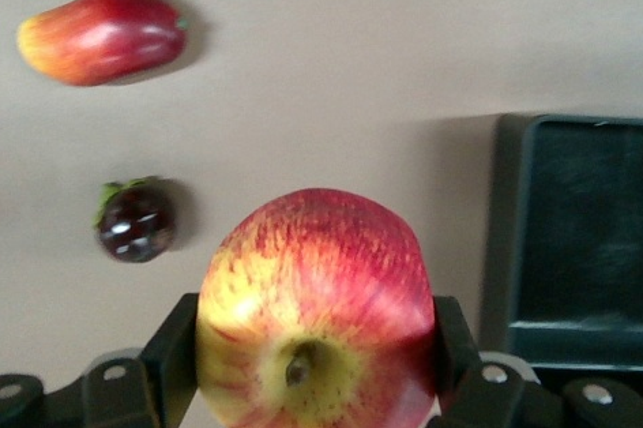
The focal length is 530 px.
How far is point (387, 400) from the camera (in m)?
0.136
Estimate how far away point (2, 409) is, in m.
0.098
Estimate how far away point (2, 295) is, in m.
0.452
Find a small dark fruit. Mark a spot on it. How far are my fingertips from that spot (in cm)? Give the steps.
Where the fingertips would meet: at (318, 335), depth: about 16.4 cm
Small dark fruit: at (136, 220), depth: about 39.2 cm
Forward = object depth - fingertip depth = 39.2 - 16.4 = 22.8 cm
Right of the fingertips: about -15.0 cm
Down from the fingertips: about 0.1 cm
Distance = sqrt(forward^2 + right^2 + down^2) = sqrt(22.8^2 + (-15.0)^2 + 0.1^2) = 27.3 cm
